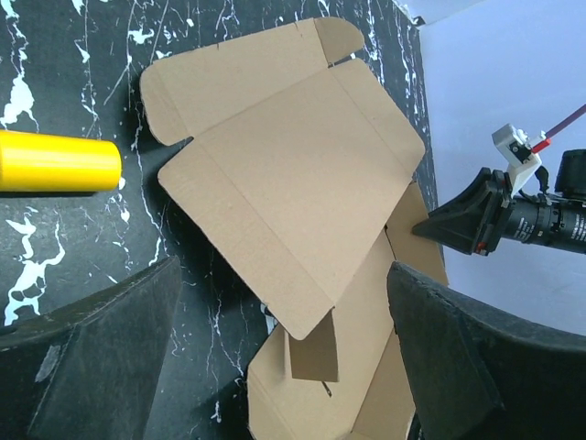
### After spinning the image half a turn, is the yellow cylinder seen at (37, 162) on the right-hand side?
Yes.

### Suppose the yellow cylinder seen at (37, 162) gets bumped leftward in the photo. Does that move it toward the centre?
No.

